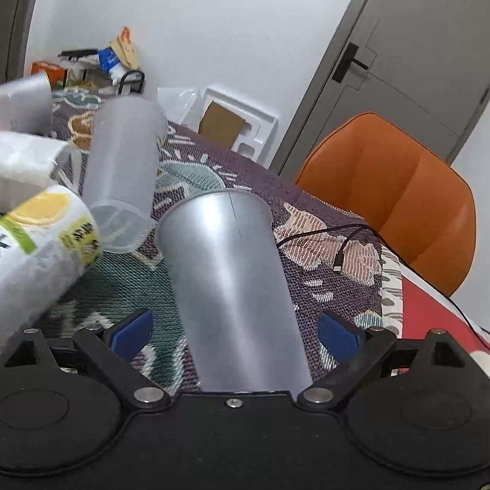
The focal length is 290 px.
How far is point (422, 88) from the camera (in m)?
1.056
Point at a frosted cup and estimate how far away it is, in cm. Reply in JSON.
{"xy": [216, 243], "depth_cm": 16.3}
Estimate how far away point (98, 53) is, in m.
1.395
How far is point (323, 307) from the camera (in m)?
0.248
